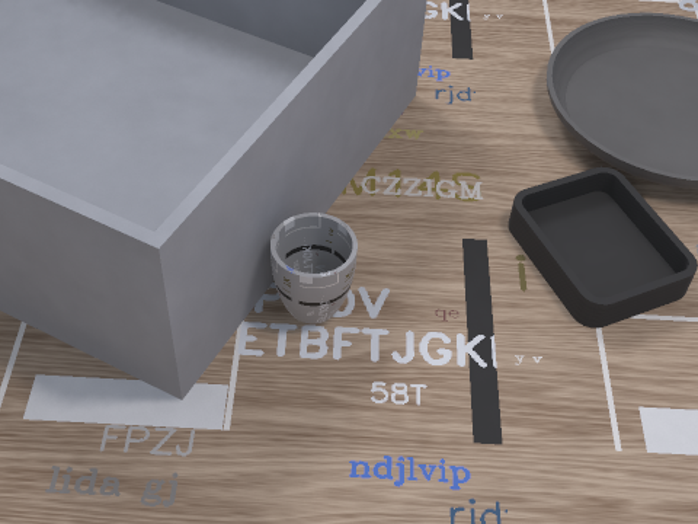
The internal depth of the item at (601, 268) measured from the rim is 0.7 inches.
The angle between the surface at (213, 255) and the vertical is 0 degrees.
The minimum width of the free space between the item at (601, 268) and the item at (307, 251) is 4.7 inches.
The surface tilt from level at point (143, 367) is 90 degrees.
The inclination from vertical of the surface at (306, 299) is 6 degrees.
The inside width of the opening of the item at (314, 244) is 1.7 inches.
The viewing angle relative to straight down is 41 degrees.
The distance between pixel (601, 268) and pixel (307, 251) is 7.3 inches.
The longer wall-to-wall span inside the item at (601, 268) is 3.6 inches.
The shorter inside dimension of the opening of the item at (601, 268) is 2.8 inches.
